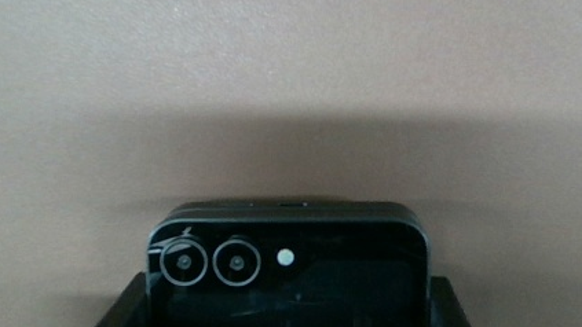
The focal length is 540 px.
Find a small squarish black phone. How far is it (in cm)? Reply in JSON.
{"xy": [289, 304], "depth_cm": 13.3}
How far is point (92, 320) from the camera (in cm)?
15.7
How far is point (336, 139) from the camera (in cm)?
15.9
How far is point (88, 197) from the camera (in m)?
0.15
